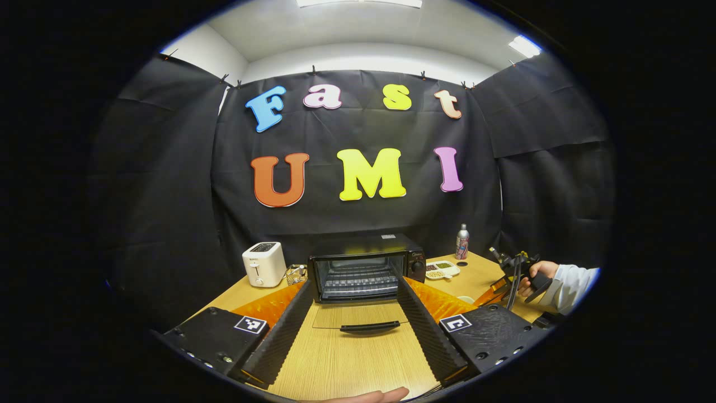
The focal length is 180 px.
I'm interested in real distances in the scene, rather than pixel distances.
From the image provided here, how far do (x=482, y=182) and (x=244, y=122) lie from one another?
1.48m

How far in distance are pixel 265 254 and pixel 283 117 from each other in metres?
0.80

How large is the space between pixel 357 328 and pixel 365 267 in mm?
338

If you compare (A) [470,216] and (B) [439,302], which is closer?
(B) [439,302]

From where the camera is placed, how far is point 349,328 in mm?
297

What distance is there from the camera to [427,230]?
861mm

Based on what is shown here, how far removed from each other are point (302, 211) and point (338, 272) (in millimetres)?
382

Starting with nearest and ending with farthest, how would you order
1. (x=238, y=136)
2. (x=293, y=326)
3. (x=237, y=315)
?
(x=237, y=315), (x=293, y=326), (x=238, y=136)

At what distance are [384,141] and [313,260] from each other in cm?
75.1

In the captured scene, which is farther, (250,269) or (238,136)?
(238,136)

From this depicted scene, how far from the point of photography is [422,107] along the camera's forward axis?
0.90 m

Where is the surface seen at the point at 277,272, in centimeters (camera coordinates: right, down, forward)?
(-29.0, 28.8, 57.8)

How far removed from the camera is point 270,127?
2.663 ft

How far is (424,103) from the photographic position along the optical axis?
90.2 cm

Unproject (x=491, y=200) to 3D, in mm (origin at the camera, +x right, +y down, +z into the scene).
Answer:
(871, -30, 897)

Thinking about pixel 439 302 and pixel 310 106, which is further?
pixel 310 106

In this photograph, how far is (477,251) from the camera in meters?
0.89

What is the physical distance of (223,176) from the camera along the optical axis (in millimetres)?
778

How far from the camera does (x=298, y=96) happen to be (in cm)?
82.7

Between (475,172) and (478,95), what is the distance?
2.746ft

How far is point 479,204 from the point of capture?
0.89 metres

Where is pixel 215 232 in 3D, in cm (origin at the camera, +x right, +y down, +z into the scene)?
(-73.8, 16.6, 72.1)

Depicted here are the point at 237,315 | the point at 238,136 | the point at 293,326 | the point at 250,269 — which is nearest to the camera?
the point at 237,315
